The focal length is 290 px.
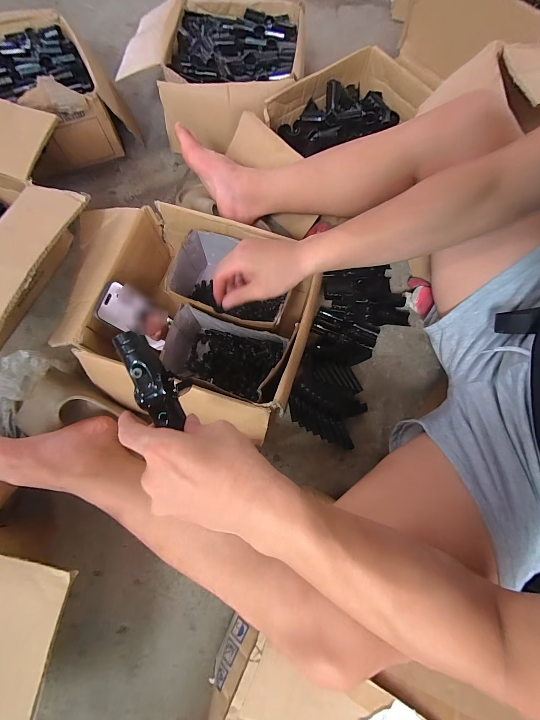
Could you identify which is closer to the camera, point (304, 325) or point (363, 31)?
point (304, 325)

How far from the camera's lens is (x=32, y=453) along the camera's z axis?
38.2cm

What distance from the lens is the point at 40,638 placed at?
0.941 ft

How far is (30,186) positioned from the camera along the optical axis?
1.659ft

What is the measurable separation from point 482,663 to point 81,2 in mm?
1780

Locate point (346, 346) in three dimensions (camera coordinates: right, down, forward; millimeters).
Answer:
(150, -27, 563)

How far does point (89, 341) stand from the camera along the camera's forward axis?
0.436 meters

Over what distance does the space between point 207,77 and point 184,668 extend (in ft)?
3.653

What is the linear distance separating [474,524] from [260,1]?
3.888 feet

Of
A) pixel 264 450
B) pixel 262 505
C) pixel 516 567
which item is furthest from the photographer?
pixel 264 450

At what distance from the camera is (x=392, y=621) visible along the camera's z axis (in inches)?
8.16

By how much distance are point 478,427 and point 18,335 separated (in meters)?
0.808

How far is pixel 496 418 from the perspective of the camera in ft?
1.234

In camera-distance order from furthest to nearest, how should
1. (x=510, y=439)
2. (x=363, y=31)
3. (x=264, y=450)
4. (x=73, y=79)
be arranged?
(x=363, y=31)
(x=73, y=79)
(x=264, y=450)
(x=510, y=439)

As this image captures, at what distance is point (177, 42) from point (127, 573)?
1.115m

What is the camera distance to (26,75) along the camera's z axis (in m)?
0.643

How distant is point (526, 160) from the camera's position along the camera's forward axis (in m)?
0.284

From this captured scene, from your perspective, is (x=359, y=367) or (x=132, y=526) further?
(x=359, y=367)

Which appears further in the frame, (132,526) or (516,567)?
(132,526)

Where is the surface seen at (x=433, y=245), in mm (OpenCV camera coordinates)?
(207, -145, 362)

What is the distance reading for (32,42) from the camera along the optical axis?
26.65 inches

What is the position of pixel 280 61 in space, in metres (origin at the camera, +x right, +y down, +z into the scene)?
(0.024, -0.714, 0.683)

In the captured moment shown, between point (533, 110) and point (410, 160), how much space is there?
19.0cm
